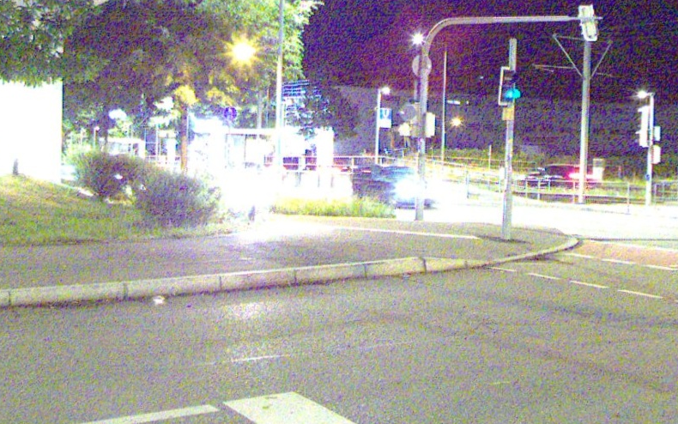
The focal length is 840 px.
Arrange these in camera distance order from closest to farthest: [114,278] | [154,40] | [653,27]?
[114,278], [154,40], [653,27]

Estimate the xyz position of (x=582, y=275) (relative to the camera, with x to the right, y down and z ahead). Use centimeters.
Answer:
(288, 71, 1068)

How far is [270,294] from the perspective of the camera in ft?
26.7

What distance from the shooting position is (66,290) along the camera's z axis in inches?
298

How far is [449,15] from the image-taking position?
74.8 feet

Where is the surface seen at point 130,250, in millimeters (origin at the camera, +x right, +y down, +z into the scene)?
(-2358, 416, 9335)

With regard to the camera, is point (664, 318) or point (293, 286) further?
point (293, 286)

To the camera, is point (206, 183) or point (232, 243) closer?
point (232, 243)

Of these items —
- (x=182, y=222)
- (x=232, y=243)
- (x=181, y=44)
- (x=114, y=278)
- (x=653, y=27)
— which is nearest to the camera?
(x=114, y=278)

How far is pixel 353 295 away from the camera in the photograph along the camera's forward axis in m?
8.30

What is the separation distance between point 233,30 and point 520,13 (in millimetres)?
10195

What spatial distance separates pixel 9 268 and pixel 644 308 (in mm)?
6051

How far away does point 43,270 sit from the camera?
312 inches

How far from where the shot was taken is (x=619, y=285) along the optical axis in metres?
10.1

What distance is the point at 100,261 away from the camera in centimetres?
855

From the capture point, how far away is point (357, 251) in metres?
10.5

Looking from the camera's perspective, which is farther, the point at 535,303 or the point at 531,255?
the point at 531,255

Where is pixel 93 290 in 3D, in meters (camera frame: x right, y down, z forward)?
(-2.27, 0.70, 7.65)

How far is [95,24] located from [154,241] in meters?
27.3

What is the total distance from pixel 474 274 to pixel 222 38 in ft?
70.8

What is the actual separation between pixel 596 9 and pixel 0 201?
61.7 ft

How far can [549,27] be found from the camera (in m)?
38.6

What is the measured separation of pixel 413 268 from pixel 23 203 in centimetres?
658
